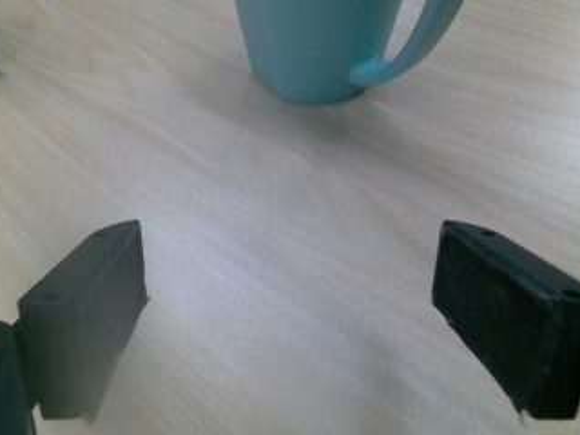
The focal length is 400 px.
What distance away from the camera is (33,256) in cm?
16.5

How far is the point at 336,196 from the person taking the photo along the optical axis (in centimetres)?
17.9

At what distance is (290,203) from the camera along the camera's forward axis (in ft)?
0.582

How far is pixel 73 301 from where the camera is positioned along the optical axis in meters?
0.061

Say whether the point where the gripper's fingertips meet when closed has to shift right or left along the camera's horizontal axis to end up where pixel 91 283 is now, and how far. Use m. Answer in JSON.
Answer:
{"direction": "left", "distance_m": 0.034}

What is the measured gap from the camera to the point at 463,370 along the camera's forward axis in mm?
140

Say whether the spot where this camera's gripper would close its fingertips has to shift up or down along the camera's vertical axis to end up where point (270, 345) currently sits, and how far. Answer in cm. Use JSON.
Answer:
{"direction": "down", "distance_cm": 4.1}

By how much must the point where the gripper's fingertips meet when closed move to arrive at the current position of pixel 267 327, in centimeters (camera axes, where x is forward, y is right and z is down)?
(3.6, -0.7, 3.5)

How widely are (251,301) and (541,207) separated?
0.418 ft

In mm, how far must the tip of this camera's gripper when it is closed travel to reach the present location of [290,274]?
50

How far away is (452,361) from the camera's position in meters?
0.142

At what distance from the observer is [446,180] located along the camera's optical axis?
18.2 centimetres

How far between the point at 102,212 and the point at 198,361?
0.084 m

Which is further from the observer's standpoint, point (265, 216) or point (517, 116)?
point (517, 116)

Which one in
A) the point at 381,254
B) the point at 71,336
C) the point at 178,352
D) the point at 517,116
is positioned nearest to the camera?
the point at 71,336

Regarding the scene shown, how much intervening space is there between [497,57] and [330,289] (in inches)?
6.57

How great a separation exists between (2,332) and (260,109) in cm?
17.2

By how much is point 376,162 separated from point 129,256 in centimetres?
13.3

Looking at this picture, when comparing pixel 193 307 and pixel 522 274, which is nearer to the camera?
pixel 522 274

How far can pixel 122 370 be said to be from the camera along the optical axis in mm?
140

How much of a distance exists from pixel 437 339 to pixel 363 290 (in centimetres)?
3.1

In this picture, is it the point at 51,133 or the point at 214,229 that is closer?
the point at 214,229

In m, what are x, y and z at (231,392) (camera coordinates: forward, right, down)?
(0.136, -0.021, 0.061)

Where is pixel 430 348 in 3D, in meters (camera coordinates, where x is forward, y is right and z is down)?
(0.144, 0.049, 0.047)

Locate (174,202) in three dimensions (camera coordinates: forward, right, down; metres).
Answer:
(0.179, -0.054, -0.007)

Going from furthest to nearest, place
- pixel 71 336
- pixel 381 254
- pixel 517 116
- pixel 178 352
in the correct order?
pixel 517 116
pixel 381 254
pixel 178 352
pixel 71 336

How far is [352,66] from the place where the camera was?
18.7 cm
